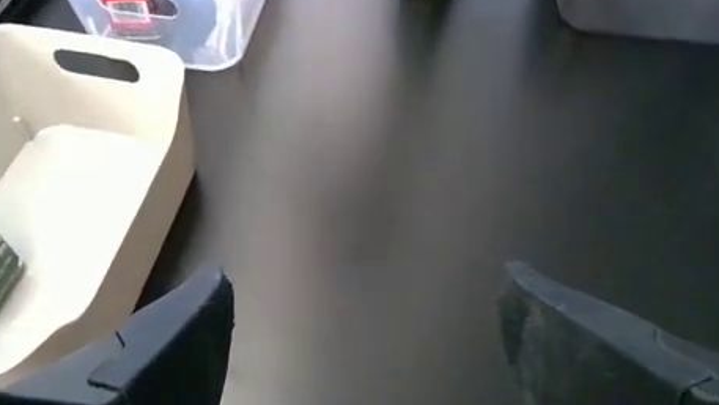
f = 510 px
In camera coordinates, the spot at pixel 546,363 has a depth of 3.5in.
The camera is separated from the spot at pixel 96,136 by 13.5in.
The spot at pixel 718,347 lies at roughly 12.0in from the camera.
From where the picture was taken, the spot at pixel 134,262 is about 10.3in away.
When the spot at pixel 713,189 and the spot at pixel 507,29 are compared by camera distance, the farther is the spot at pixel 507,29.
Relative to the camera, the spot at pixel 279,188 sits at a depth of 13.6in.
